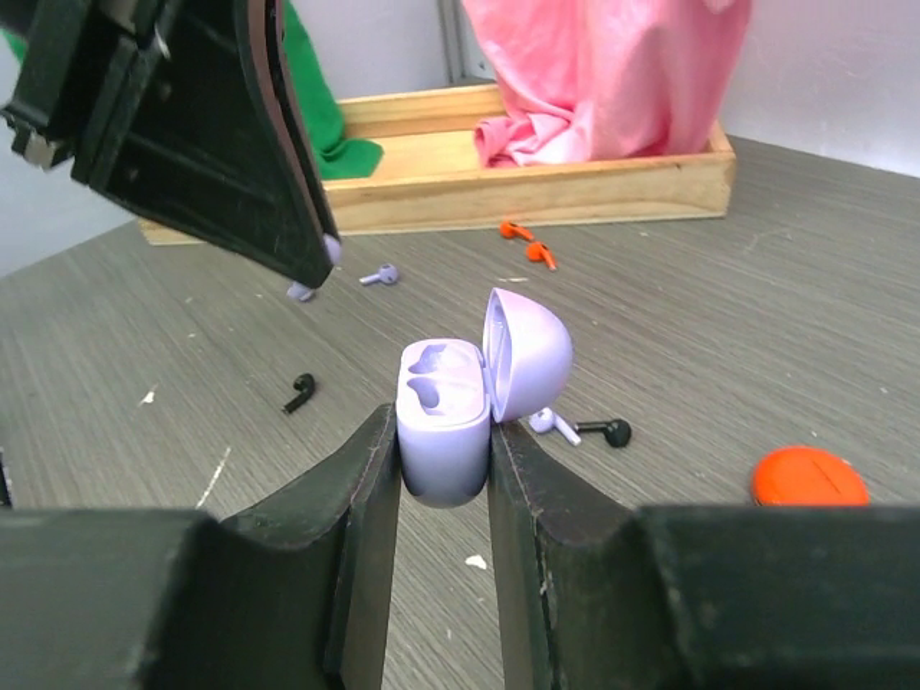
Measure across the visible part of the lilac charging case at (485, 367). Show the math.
Actual span ≈ 4.7 cm
Opposite edges: (402, 468), (538, 304)
Span in the image = sqrt((538 - 402)^2 + (468 - 304)^2) = 213 px
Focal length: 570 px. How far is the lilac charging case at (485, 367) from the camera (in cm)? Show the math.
Distance from the camera = focal length * actual span / span in the image = 570 * 4.7 / 213 = 12.6 cm
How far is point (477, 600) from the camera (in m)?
0.272
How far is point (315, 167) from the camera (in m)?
0.218
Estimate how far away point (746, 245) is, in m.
0.448
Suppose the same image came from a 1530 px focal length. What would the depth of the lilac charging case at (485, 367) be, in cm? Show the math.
Distance from the camera = focal length * actual span / span in the image = 1530 * 4.7 / 213 = 33.8 cm
